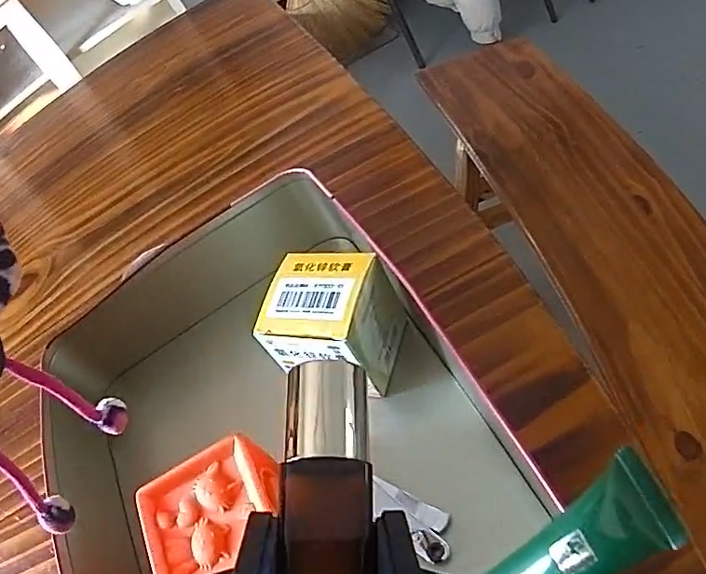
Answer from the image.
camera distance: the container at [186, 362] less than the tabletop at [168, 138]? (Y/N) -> Y
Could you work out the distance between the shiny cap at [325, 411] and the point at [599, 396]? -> About 149 mm.
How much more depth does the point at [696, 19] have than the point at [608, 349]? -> That's about 1002 mm.
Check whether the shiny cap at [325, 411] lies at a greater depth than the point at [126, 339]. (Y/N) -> N
